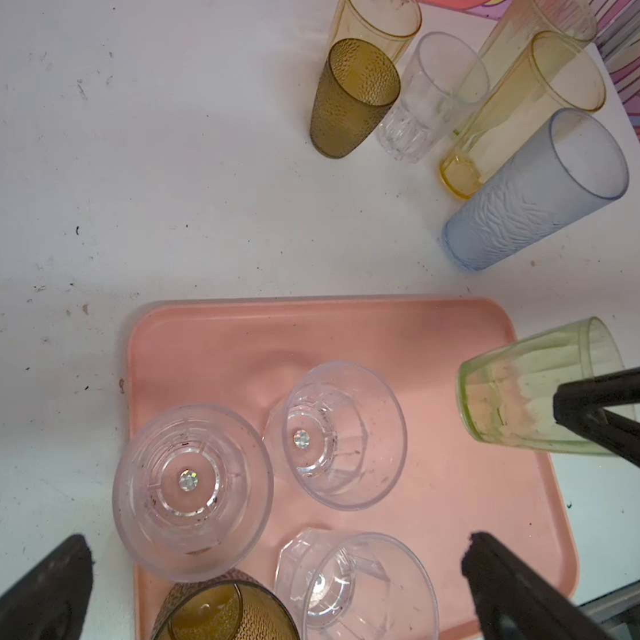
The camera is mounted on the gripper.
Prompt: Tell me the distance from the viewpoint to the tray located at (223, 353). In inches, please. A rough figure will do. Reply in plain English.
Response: The distance from the camera to the tray located at (223, 353) is 13 in.

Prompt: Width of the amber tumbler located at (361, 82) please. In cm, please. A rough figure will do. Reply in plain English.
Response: To fit around the amber tumbler located at (361, 82), the fingers should spread 7 cm.

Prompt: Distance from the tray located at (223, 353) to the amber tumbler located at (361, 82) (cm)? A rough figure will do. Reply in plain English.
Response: The direct distance between the amber tumbler located at (361, 82) and the tray located at (223, 353) works out to 29 cm.

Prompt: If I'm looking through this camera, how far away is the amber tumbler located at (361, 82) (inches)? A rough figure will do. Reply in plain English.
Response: The camera is separated from the amber tumbler located at (361, 82) by 15 in.

